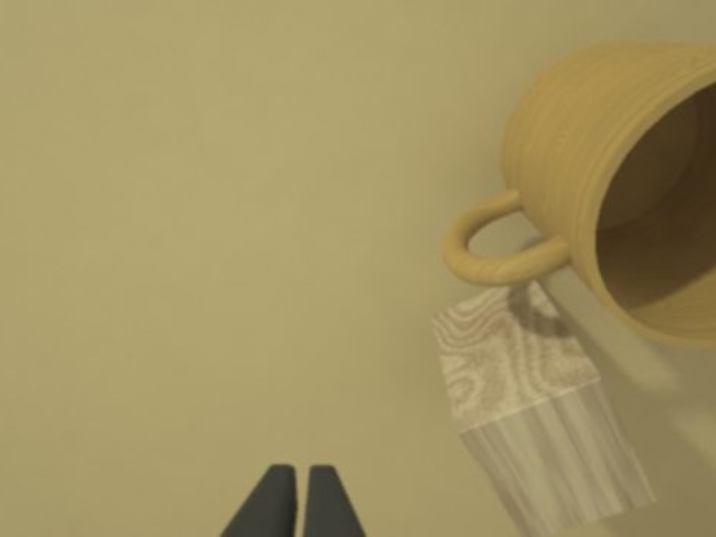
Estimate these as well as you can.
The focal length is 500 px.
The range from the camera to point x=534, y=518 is 20.0 cm.
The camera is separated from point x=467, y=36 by 20.3 cm.
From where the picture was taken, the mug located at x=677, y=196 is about 21.9 cm away.
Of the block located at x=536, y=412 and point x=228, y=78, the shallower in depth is the block located at x=536, y=412.
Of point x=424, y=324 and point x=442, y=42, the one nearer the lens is point x=442, y=42.
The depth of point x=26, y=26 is 20.3 cm.
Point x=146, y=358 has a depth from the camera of 27.4 cm.
